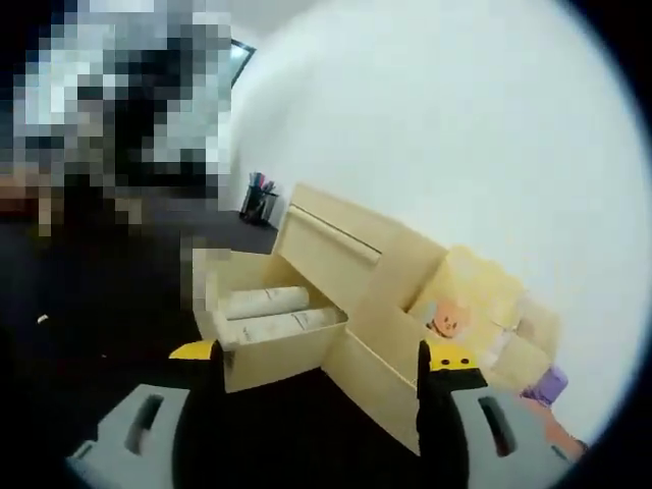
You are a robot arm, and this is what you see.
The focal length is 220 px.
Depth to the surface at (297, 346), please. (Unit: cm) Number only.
14.3
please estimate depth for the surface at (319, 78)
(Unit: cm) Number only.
60.8
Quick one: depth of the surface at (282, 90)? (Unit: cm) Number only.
80.2
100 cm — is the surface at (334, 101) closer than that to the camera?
Yes
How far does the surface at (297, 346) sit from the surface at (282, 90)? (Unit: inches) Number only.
41.0
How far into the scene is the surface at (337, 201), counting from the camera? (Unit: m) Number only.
0.191
